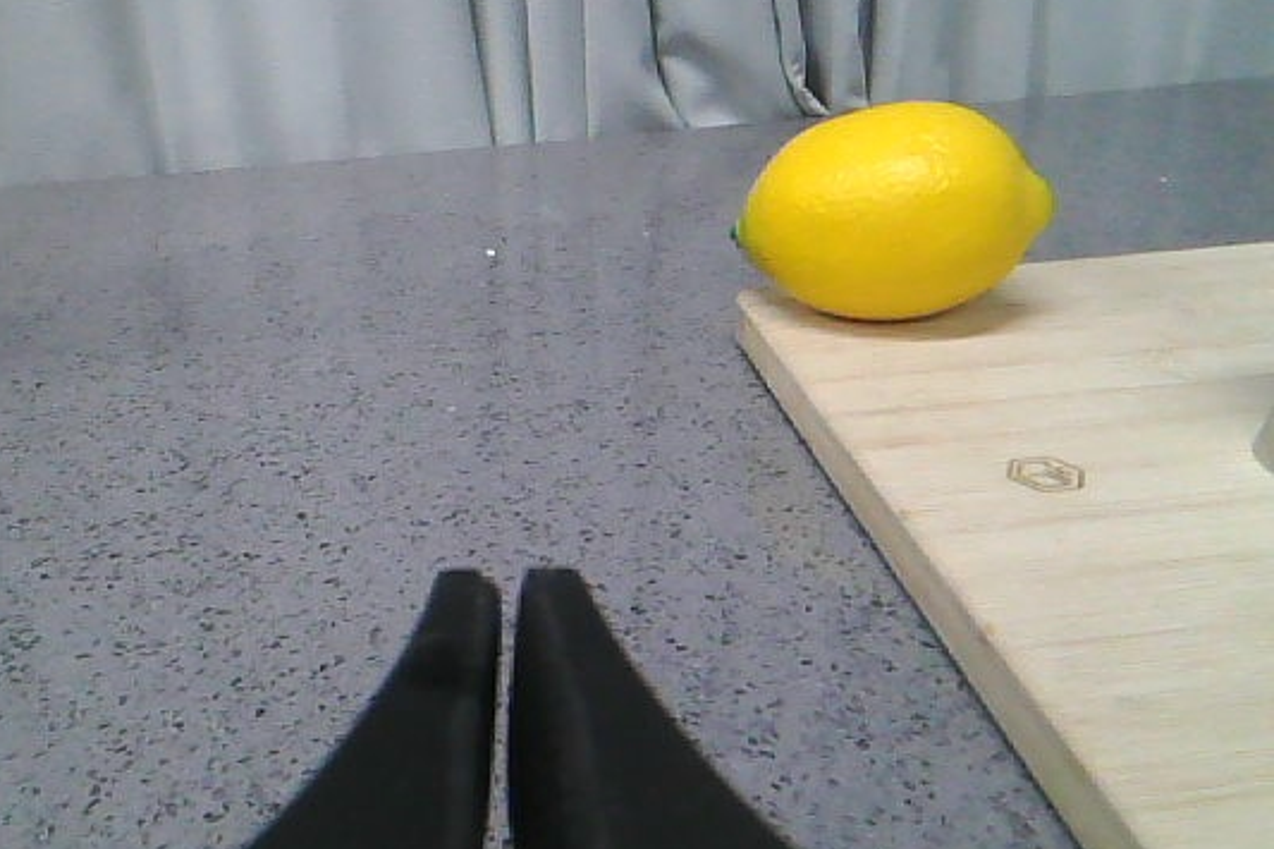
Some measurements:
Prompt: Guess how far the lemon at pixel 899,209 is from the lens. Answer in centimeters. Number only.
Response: 33.7

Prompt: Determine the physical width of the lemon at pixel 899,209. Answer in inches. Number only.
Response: 2.9

